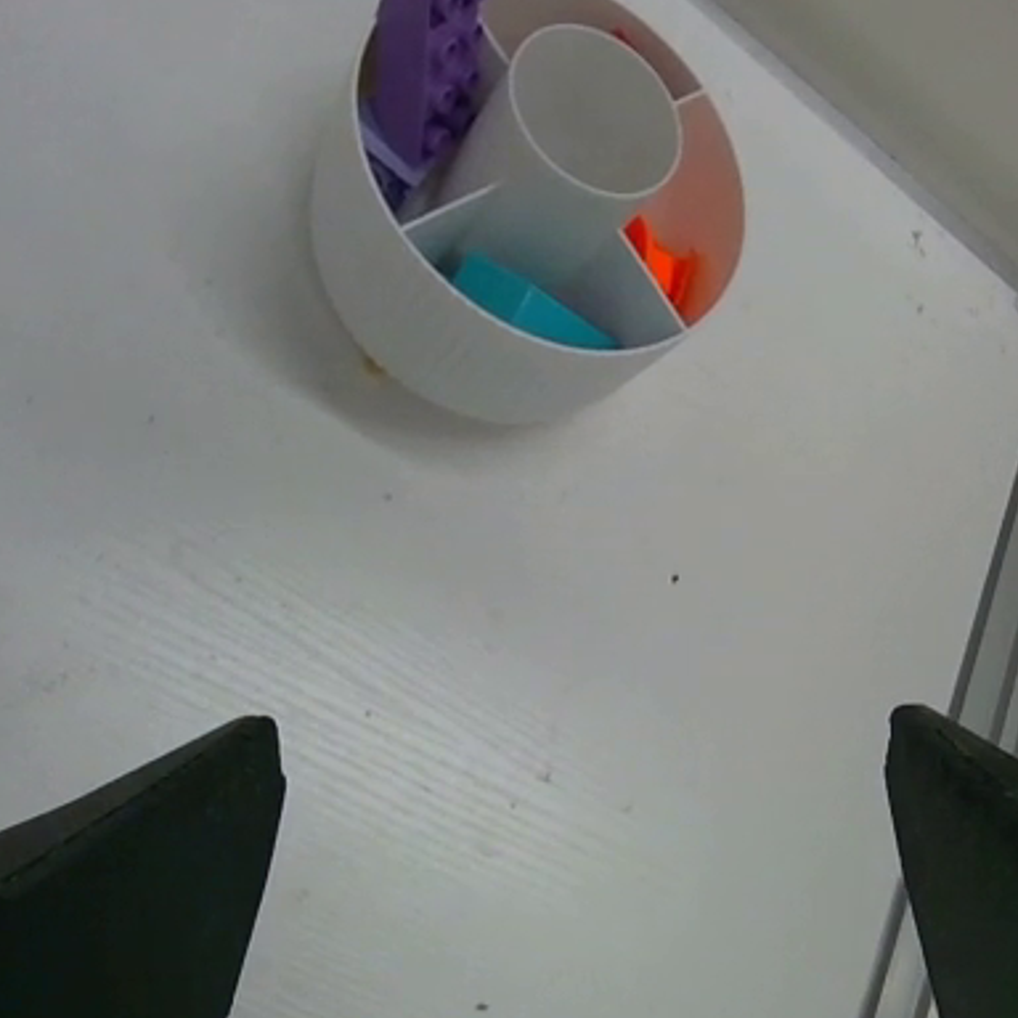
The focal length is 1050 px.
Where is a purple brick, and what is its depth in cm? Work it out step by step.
Pixel: (430, 33)
Edge pixels: (376, 56), (477, 64)
Apparent span = √((477 − 376)² + (64 − 56)²) = 101 px
Physical span ≈ 3.3 cm
Distance = focal length × physical span / apparent span = 1050 × 3.3 / 101 = 34.3 cm
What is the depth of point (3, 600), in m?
0.334
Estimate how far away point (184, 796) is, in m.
0.115
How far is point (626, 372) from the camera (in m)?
0.371
